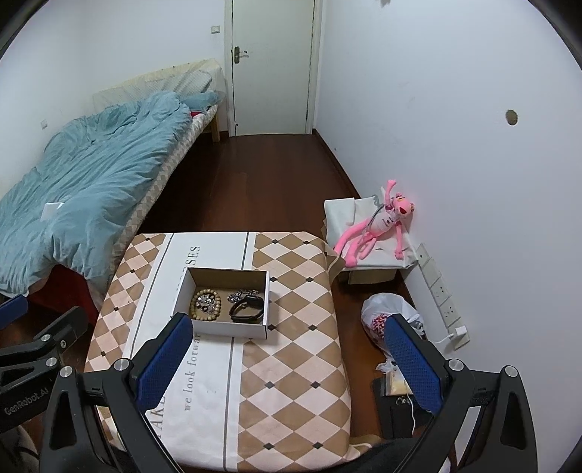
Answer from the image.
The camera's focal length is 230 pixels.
[request] What depth does the camera see the low table located at <297, 369> at? Use centimeters. Round it. Format: JSON
[reply] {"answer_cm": 38}
[request] How far from the camera would you say point <367, 352> is? Use centimeters. Round it. Format: JSON
[reply] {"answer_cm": 81}
[request] How far back from the lens is point <185, 175>? Use centimeters. Round it. Format: JSON
[reply] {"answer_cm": 176}
[request] How far is the open cardboard box located at <230, 328> from me, looking through this camera? Use centimeters. Round it. Format: JSON
[reply] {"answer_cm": 38}
[request] What is the distance between point <367, 352> and the pink plush toy located at <375, 227>, measured point to point? Use centimeters. Round it. Format: JSON
[reply] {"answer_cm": 53}
[request] Determine the distance from the low table located at <297, 369> to point <107, 227>. Use centimeters. Round it. Format: JSON
[reply] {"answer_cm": 63}
[request] Out of the pink plush toy located at <375, 227> and point <107, 227>, which is closer in? Format: JSON
[reply] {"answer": "point <107, 227>"}
[request] I need to know: is point <204, 197> nearer the camera than point <190, 302> is? Format: JSON
[reply] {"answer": false}
